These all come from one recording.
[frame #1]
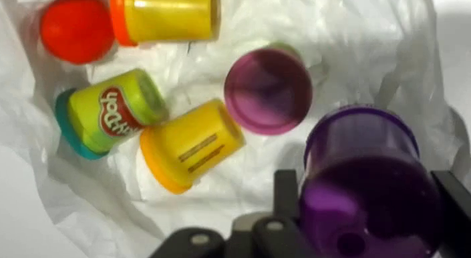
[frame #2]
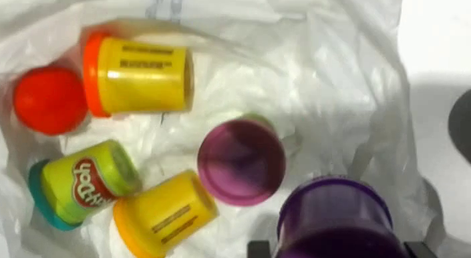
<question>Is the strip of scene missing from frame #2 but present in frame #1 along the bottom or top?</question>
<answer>bottom</answer>
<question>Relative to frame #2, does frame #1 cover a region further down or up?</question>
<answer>down</answer>
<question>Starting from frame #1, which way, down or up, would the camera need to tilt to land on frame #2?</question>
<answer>up</answer>
